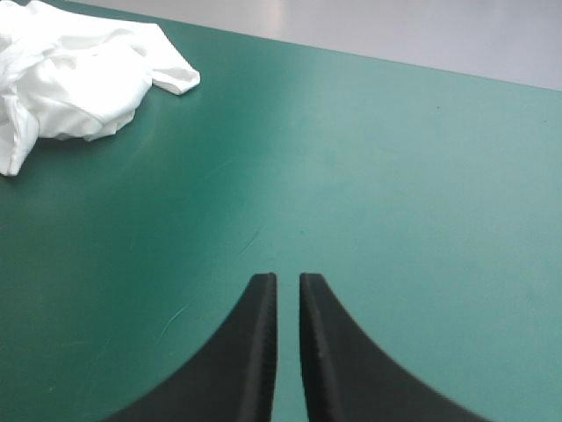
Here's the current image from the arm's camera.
**How far is point <16, 259> from me, looking through this camera?**
296 mm.

**Camera distance of point <357, 367>?**
74 mm.

**Need to know the nearer one: point <443, 344> or the T-shirt seen at <69, 75>.**
Point <443, 344>.

**Point <325, 203> and point <200, 18>: which one is nearer to the camera?**
Point <325, 203>.

**depth of point <27, 254>**
300 mm.

**how far apart the T-shirt seen at <69, 75> and point <443, 344>**
365 mm.

**the camera and point <282, 178> less than 900 mm apart? Answer yes or no.**
Yes.

